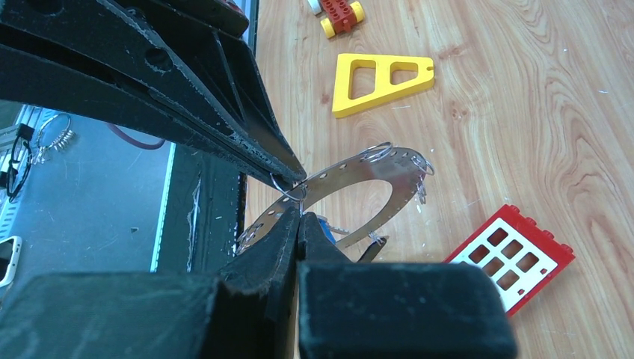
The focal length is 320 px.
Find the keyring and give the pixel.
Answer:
[374,175]

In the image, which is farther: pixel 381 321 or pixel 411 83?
pixel 411 83

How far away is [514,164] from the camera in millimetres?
326

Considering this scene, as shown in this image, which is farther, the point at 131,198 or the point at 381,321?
the point at 131,198

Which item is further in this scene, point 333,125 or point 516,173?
point 333,125

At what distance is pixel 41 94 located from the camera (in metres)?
0.107

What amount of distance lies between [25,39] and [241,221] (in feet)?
1.085

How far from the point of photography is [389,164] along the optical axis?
0.176 meters

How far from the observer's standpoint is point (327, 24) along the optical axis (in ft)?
1.532

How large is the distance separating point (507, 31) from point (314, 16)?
28.2 cm

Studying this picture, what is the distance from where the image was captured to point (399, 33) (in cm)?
44.5

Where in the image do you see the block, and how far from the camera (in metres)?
(516,258), 0.264 metres

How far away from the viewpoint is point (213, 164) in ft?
1.516

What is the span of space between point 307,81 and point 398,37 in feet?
0.462

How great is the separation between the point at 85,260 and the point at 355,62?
0.487m

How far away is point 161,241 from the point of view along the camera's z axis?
0.437 meters

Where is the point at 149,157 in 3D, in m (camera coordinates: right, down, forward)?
(-0.264, -0.033, 0.514)

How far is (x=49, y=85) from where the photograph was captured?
106mm

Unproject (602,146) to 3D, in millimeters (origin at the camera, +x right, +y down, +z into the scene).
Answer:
(277, -30, 305)
